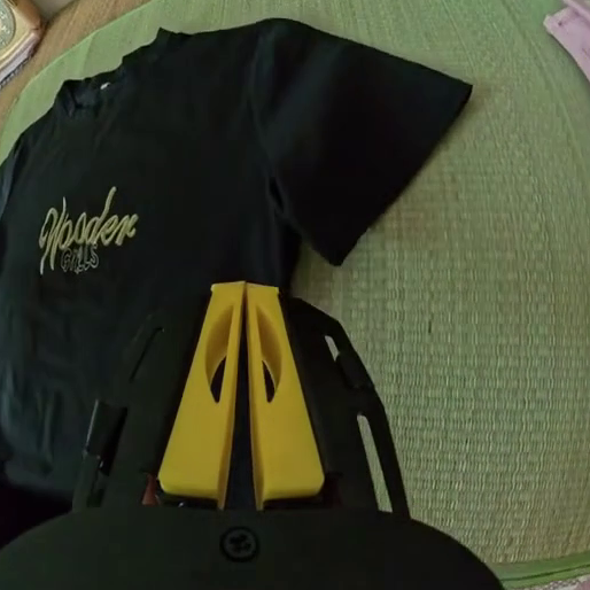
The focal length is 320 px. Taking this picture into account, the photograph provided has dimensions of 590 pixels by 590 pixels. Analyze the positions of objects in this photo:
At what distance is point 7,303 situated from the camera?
40.5 centimetres

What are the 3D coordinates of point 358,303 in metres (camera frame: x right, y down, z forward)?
(0.054, 0.007, 0.270)

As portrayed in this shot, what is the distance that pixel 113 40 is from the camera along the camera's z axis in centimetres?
44.0

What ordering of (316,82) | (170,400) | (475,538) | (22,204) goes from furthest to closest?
(22,204) → (316,82) → (475,538) → (170,400)

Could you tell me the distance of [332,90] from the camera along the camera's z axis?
0.29 metres

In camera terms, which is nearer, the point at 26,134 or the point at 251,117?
the point at 251,117

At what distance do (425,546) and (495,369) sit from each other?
23.2 cm

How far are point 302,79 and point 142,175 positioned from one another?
0.22 m

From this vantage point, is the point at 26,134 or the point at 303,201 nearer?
the point at 303,201

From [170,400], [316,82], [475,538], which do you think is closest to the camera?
[170,400]

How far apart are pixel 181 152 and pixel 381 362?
30.9 centimetres

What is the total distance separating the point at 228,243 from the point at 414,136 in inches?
8.03

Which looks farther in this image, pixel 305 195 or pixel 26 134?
pixel 26 134

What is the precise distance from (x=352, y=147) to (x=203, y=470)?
286 millimetres

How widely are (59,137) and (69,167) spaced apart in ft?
0.35

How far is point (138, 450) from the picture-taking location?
0.194 feet

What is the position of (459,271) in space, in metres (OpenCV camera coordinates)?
(0.138, -0.019, 0.251)

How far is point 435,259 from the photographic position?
0.26 meters

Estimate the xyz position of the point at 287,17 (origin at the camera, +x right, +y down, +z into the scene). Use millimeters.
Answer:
(5, -365, 333)

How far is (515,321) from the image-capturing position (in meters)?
0.23

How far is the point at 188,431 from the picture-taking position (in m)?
0.07

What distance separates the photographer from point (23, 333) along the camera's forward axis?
0.38 m

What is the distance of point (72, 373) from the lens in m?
0.33
